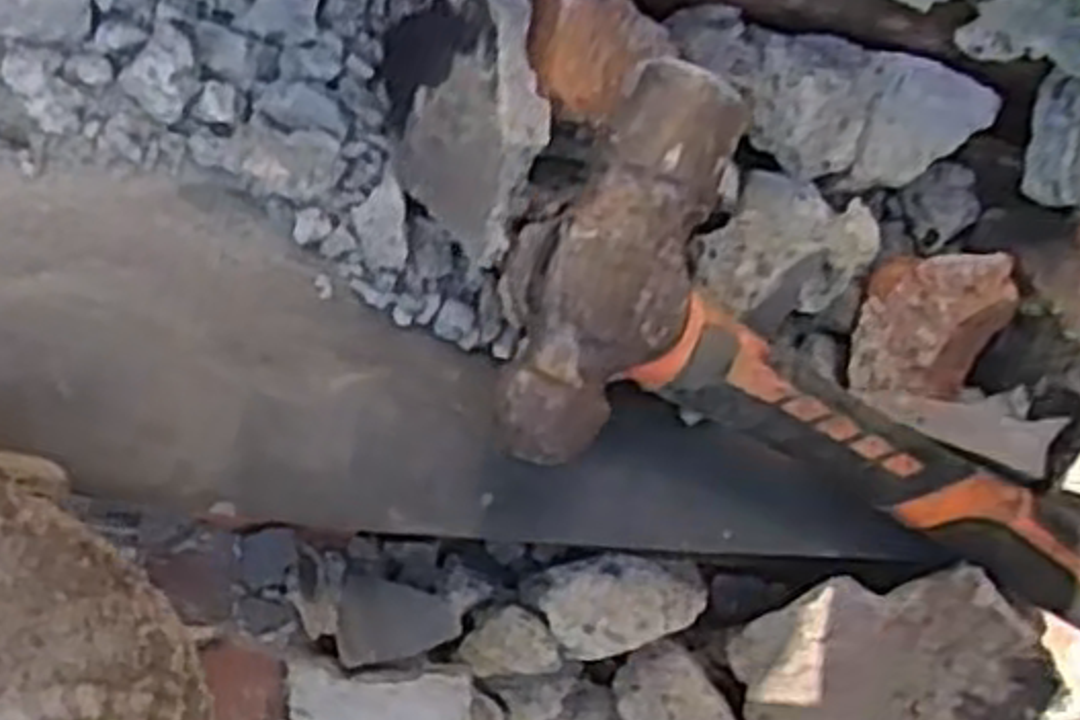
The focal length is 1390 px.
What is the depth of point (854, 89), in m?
0.444
